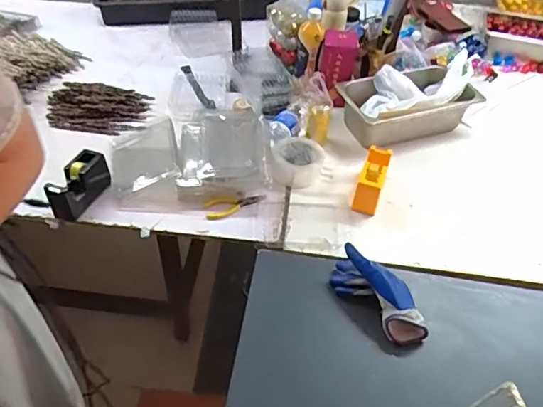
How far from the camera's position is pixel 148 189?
3.213 feet

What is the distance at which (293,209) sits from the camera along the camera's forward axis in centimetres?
101.2

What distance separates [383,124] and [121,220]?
59.1cm

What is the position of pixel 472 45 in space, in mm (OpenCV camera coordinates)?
(584, -458, 1450)

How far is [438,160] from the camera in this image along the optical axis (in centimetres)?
116.2

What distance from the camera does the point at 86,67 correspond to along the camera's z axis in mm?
1306

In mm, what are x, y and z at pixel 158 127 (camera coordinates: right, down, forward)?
(-250, -169, 1104)

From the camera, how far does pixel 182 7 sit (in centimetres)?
150.7

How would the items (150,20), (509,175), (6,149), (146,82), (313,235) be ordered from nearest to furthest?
(6,149) < (313,235) < (509,175) < (146,82) < (150,20)

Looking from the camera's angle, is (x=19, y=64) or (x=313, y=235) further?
(x=19, y=64)

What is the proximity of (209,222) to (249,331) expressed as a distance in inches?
9.33

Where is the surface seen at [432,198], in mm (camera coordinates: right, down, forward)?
(345, -10, 1073)

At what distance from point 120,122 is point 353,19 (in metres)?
0.665

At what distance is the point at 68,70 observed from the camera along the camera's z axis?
129.6 cm

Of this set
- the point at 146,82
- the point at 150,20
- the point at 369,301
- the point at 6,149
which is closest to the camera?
the point at 6,149

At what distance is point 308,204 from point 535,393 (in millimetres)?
508

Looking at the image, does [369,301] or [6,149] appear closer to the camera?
[6,149]

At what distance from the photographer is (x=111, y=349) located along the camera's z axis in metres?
1.482

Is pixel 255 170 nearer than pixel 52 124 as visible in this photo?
Yes

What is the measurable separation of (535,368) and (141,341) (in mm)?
1097

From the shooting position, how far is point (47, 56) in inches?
49.69

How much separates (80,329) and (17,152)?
1.084 metres

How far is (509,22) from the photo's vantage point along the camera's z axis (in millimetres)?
1498
